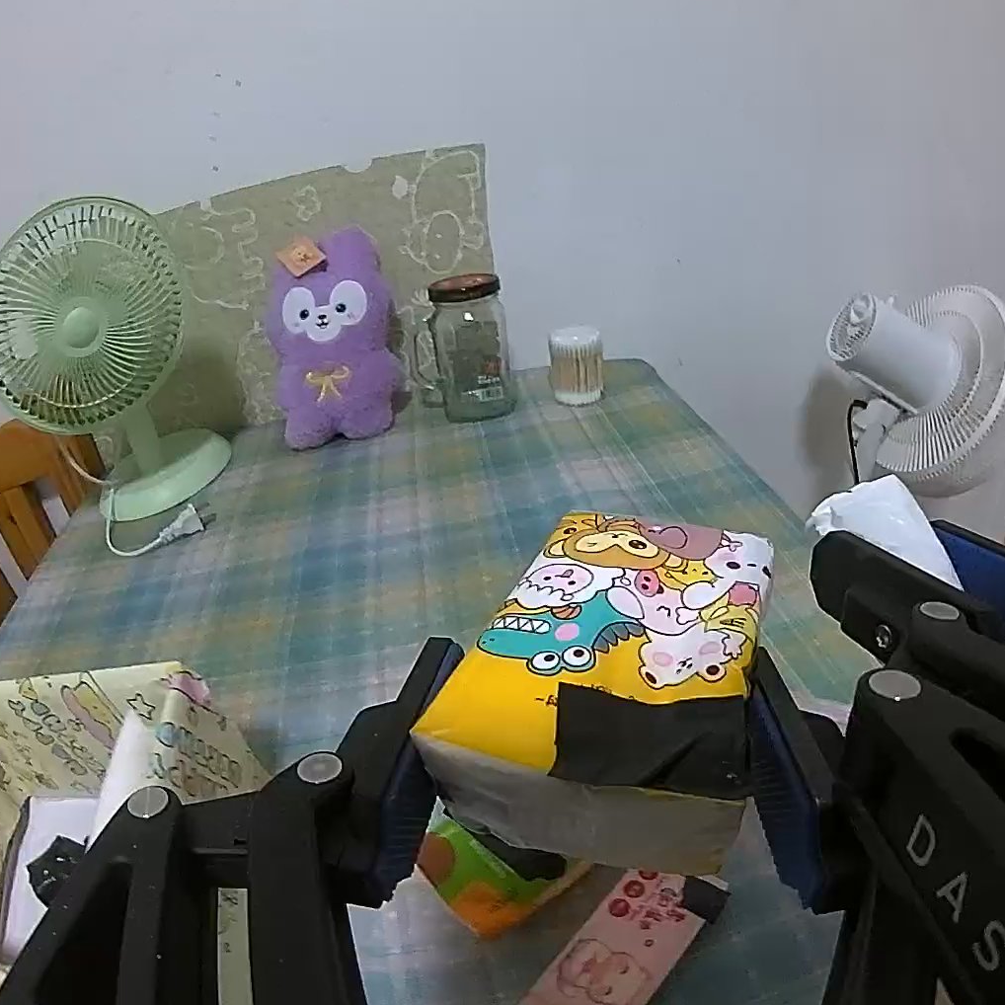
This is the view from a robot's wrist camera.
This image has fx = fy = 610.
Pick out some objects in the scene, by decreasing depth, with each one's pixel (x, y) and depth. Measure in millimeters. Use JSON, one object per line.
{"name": "cotton swab container", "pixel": [576, 356], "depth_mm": 609}
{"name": "glass mason jar", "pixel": [467, 325], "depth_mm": 568}
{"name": "purple plush toy", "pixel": [326, 325], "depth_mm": 552}
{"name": "green orange packet", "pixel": [493, 887], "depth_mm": 202}

